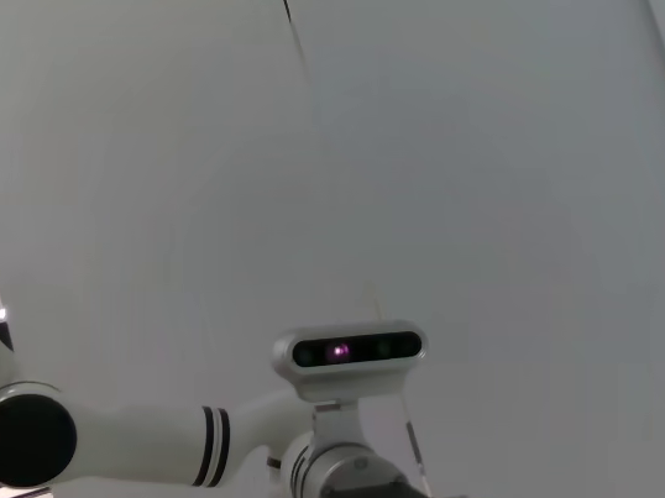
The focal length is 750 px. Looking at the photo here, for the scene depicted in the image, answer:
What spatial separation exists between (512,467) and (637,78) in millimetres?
435

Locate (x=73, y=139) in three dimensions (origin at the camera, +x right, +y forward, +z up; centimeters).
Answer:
(-28.1, 81.5, 11.9)

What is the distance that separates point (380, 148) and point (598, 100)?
0.782 feet

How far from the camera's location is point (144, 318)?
79.9cm

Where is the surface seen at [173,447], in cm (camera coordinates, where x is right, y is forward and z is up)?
(-11.1, 52.0, -13.9)

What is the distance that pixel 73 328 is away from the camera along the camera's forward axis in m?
0.797

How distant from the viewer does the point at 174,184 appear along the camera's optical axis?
0.812 meters

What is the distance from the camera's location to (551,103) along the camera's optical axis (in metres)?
0.820

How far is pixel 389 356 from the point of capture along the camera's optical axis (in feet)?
1.584

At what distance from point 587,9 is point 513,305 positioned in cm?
32.9

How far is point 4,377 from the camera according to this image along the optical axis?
0.501 metres

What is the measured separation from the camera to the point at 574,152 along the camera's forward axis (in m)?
0.817

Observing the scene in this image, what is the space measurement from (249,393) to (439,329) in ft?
0.708

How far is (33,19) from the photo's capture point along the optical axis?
0.828 m

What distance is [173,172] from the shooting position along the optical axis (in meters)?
0.813

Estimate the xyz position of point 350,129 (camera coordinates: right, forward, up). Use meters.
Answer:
(0.020, 0.820, 0.131)

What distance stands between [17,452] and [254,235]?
384 mm

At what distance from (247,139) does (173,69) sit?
111 millimetres
